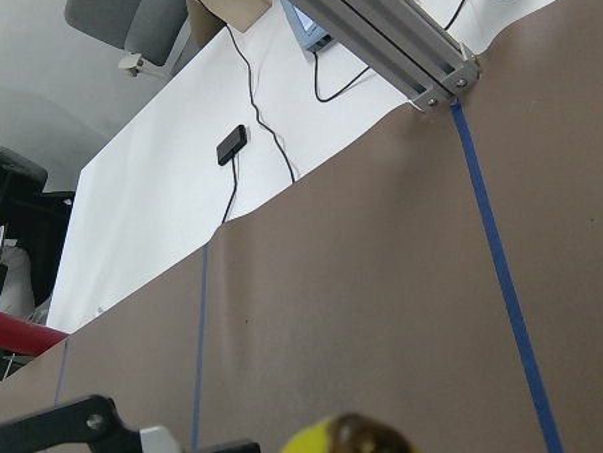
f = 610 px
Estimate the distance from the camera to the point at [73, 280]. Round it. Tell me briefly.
Approximately 144 cm.
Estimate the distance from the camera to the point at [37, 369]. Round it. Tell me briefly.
Approximately 112 cm.
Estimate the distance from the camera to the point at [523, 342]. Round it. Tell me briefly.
Approximately 45 cm.
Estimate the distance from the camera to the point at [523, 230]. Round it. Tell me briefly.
Approximately 49 cm.
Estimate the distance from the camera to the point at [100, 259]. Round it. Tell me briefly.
Approximately 137 cm.
